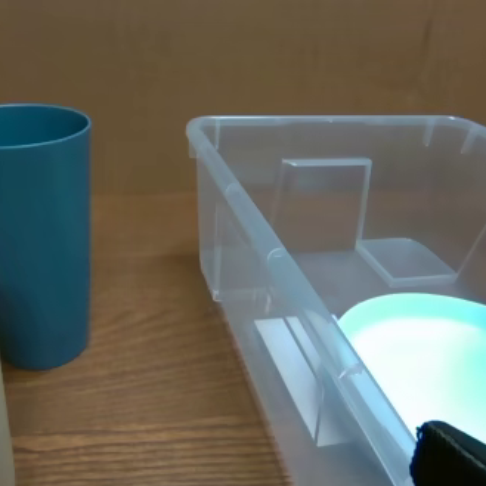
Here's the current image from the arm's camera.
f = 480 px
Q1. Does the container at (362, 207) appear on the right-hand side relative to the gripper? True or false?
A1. true

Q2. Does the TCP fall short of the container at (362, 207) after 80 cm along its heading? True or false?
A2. false

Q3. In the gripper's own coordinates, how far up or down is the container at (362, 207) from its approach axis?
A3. 8.0 cm down

